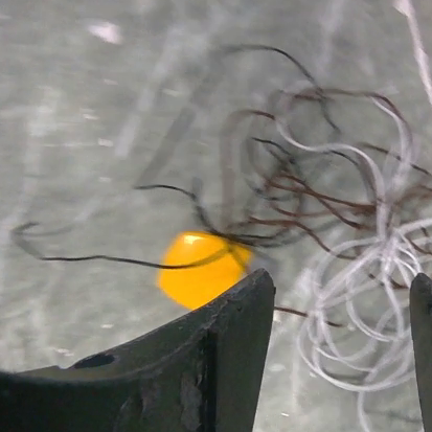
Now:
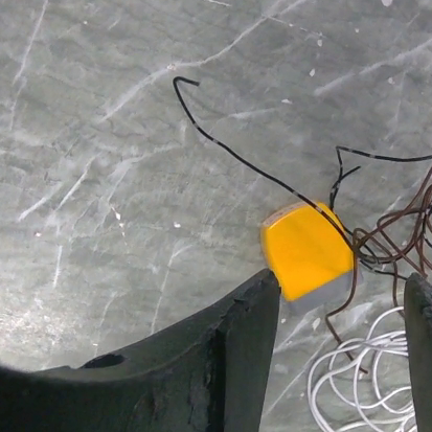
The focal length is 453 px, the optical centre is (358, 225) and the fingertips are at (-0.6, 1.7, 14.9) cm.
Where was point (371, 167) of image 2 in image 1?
[214, 169]
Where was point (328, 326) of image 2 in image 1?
[288, 311]
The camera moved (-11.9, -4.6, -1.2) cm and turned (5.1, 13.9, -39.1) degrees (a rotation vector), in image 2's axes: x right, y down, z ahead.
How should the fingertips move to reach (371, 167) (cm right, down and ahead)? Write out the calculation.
Same point in image 1: (214, 169)
Lens distortion: small
Corrected for the turn = (214, 169) rotated by (-5.1, -13.9, 39.1) degrees = (156, 81)
Parallax in x = 156 − 371 = -215 px
Pixels from centre = 156 − 358 = -202 px
Depth = (focal length × move right − pixels from centre × move ahead) / parallax = (453 × (-11.9) − (-202) × (-1.2)) / (-215) = (-5390.7 − 242.4) / (-215) = -5633.1 / (-215) = 26.2 cm
Right of the camera = (x − centre x) × depth / focal length = (371 − 358) × 26.2 / 453 = 0.8 cm
Down from the camera = (y − centre y) × depth / focal length = (167 − 225) × 26.2 / 453 = -3.4 cm
Offset = (right, down, depth) − fingertips = (0.8, -3.4, 26.2) − (-0.6, 1.7, 14.9) = (1.4, -5.1, 11.3) cm
Would the fingertips close on that exact spot? no
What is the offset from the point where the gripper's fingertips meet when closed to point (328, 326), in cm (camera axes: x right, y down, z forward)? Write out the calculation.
Same point in image 1: (288, 311)
Lens distortion: small
Corrected for the turn = (288, 311) rotated by (-5.1, -13.9, 39.1) degrees = (117, 250)
Parallax in x = 117 − 328 = -211 px
Pixels from centre = 117 − 358 = -241 px
Depth = (focal length × move right − pixels from centre × move ahead) / parallax = (453 × (-11.9) − (-241) × (-1.2)) / (-211) = (-5390.7 − 289.2) / (-211) = -5679.9 / (-211) = 26.9 cm
Right of the camera = (x − centre x) × depth / focal length = (328 − 358) × 26.9 / 453 = -1.8 cm
Down from the camera = (y − centre y) × depth / focal length = (326 − 225) × 26.9 / 453 = 6.0 cm
Offset = (right, down, depth) − fingertips = (-1.8, 6.0, 26.9) − (-0.6, 1.7, 14.9) = (-1.2, 4.3, 12.0) cm
Would the fingertips close on that exact spot? no
